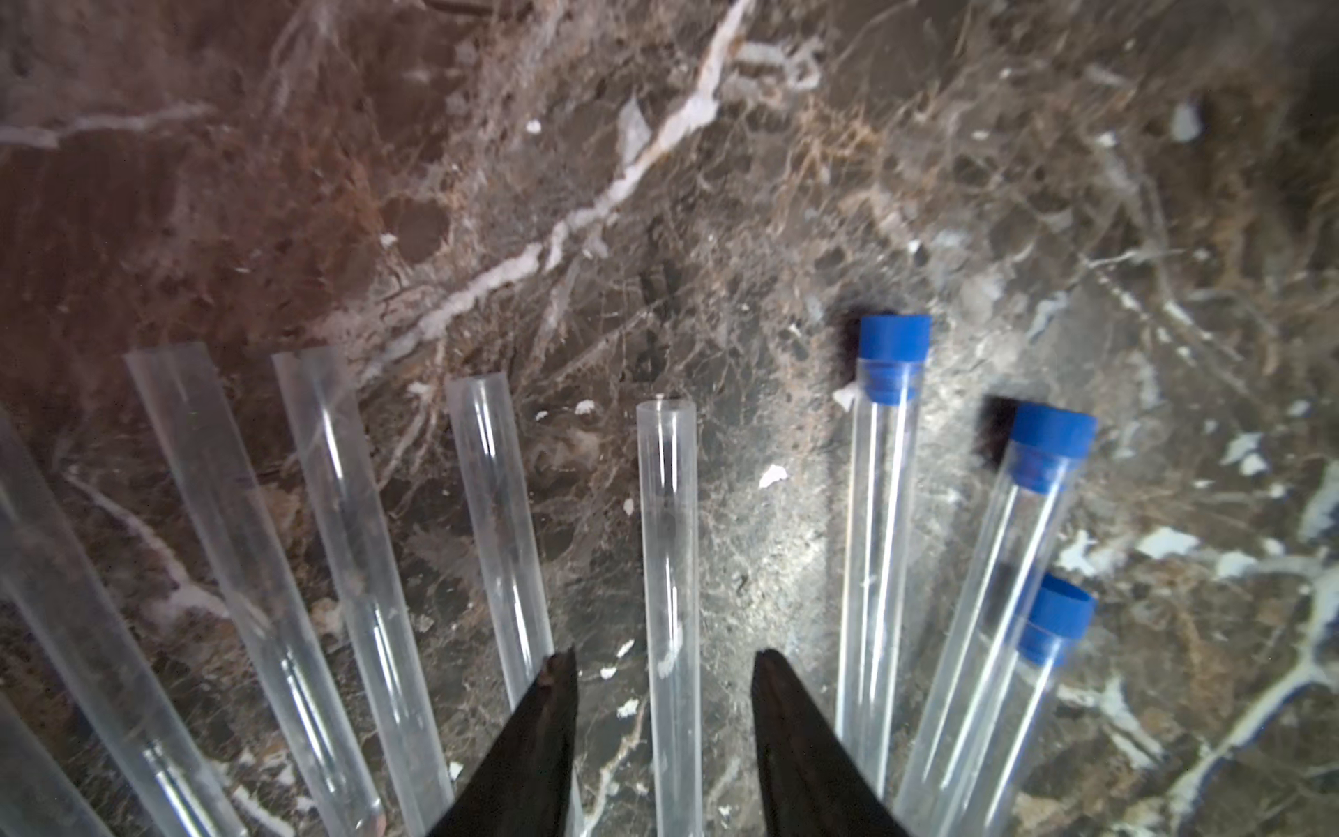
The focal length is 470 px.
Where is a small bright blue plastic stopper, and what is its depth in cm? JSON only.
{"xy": [1053, 431], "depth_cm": 11.3}
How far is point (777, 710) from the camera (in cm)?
7.8
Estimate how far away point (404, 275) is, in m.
0.123
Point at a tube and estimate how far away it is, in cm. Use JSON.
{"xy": [318, 385], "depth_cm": 12.6}
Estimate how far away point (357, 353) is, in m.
0.127
